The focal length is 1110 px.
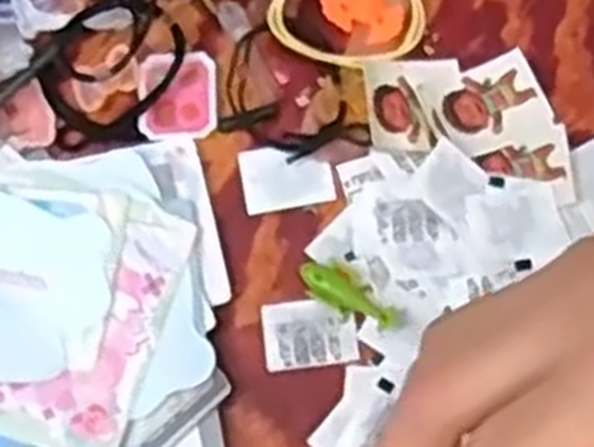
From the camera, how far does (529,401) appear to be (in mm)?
254

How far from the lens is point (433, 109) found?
15.69 inches

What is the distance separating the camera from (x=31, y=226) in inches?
15.22

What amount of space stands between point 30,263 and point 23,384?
1.60 inches

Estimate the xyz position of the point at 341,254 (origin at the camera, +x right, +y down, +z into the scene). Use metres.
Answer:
(0.016, 0.011, 0.395)

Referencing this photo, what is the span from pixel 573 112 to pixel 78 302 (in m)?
0.19

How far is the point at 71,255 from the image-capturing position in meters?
0.39

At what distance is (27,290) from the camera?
1.253 feet

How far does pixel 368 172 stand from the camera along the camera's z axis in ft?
1.32

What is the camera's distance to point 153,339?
1.253 ft

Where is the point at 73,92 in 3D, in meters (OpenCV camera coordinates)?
(-0.080, -0.047, 0.407)

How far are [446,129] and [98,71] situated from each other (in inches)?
5.00

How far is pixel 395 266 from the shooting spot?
0.39 meters

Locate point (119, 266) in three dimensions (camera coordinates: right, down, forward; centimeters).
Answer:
(-6.1, 1.5, 38.6)

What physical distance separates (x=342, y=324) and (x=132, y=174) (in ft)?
0.30

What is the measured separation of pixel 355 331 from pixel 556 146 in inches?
3.84

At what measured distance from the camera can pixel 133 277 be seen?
386 millimetres

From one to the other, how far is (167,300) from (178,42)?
0.310 ft
